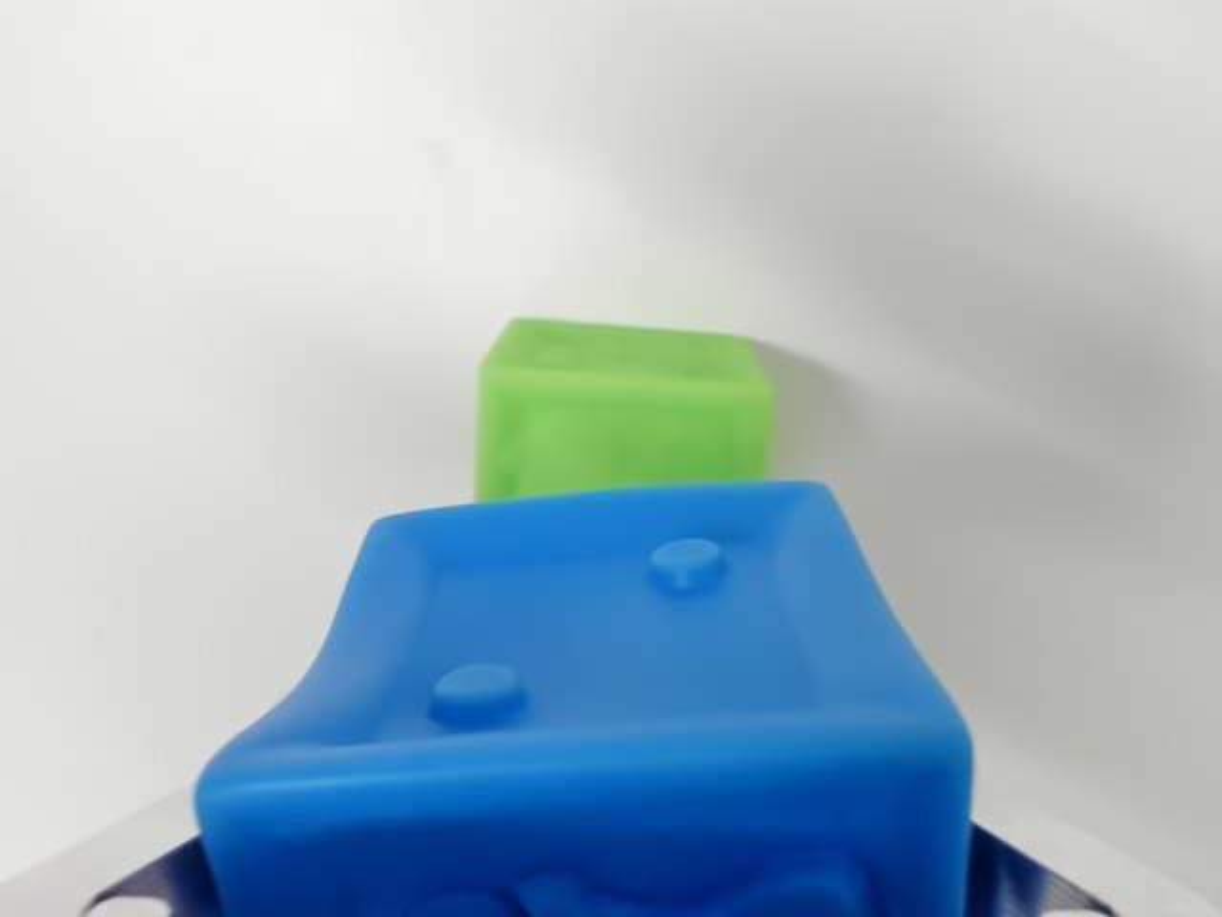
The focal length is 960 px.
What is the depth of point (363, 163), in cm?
21.4
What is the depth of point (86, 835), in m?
0.26
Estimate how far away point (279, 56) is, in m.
0.21
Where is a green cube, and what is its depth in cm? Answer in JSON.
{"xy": [587, 405], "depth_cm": 17.6}
